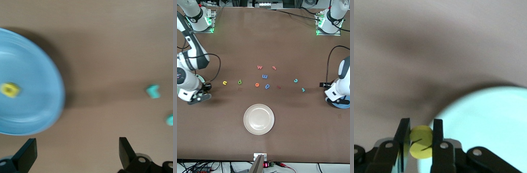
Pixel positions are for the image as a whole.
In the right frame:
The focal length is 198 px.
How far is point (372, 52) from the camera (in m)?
0.23
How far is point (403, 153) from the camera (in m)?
0.13
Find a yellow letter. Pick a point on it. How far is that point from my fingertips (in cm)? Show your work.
Where the fingertips would meet: pixel (422, 131), depth ≈ 16.4 cm
Yellow letter: pixel (421, 149), depth ≈ 14.3 cm
Forward = object depth − fingertip depth = 14.3 − 16.4 = -2.1 cm
Right of the fingertips ≈ 0.0 cm
Down from the fingertips ≈ 0.5 cm
Total distance = √(forward² + right² + down²) = √((-2.1)² + 0.0² + 0.5²) = 2.2 cm
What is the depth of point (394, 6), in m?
0.22
